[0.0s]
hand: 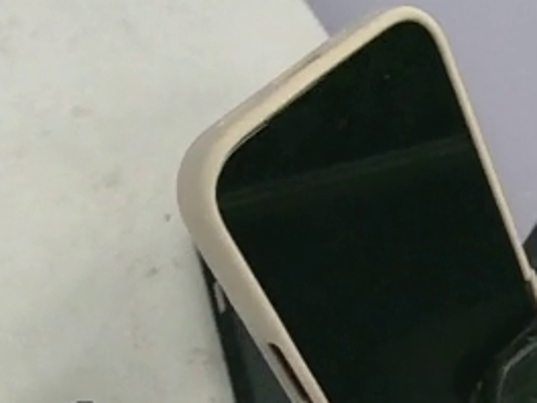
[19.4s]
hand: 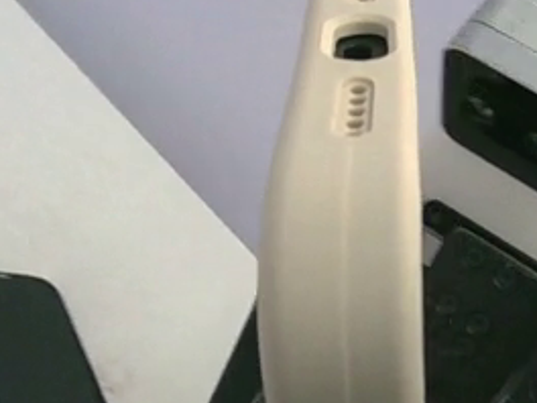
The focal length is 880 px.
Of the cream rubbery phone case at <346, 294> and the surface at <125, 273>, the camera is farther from the surface at <125, 273>.
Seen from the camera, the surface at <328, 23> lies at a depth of 10.0 centimetres.
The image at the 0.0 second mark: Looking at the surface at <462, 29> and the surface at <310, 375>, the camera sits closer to the surface at <310, 375>.
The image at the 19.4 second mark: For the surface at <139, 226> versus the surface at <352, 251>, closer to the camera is the surface at <352, 251>.
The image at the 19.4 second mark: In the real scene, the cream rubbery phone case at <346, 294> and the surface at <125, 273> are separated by 58.3 centimetres, point to point.
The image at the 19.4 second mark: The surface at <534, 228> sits 23.3 centimetres from the camera.
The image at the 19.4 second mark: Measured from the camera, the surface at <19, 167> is 64.1 centimetres away.
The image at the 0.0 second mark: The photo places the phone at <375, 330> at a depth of 19.6 centimetres.
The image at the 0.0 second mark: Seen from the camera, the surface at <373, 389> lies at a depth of 19.7 centimetres.
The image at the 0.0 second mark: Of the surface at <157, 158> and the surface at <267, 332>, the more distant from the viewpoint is the surface at <157, 158>.
